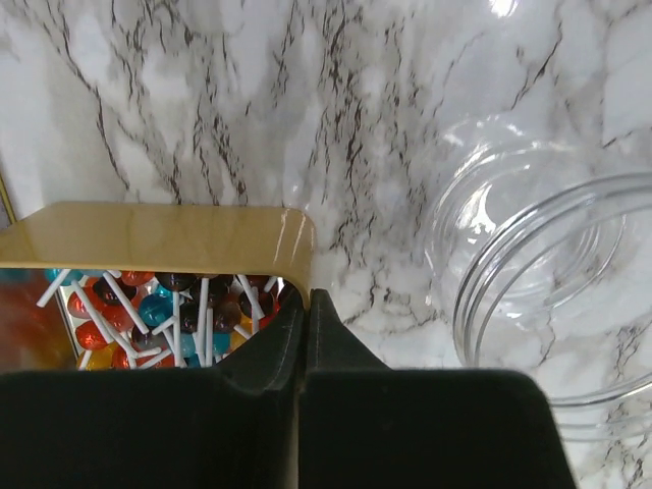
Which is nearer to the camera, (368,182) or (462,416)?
(462,416)

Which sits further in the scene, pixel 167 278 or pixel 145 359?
pixel 145 359

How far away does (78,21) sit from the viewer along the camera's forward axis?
133 millimetres

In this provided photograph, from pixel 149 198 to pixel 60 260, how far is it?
46mm

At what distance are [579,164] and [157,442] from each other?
16.6cm

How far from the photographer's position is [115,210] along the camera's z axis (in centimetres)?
15.5

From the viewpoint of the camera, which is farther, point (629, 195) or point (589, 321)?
point (589, 321)

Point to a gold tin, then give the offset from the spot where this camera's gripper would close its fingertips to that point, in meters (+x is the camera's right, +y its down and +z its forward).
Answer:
(163, 234), offset (-0.051, -0.024, -0.011)

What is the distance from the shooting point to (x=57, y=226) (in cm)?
14.2

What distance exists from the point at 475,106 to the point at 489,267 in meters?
0.07

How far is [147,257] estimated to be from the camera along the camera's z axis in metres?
0.12

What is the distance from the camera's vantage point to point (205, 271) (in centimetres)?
12.0

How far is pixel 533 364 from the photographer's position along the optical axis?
0.19m

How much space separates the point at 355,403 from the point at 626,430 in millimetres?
252

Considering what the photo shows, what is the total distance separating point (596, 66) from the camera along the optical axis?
13.4 cm

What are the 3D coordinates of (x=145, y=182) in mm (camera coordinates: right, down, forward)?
(-73, -26, 157)

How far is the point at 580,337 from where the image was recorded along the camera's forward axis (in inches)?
7.25

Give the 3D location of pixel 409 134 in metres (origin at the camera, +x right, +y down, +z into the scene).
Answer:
(0.029, -0.042, 0.146)

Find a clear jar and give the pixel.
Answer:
[540,294]
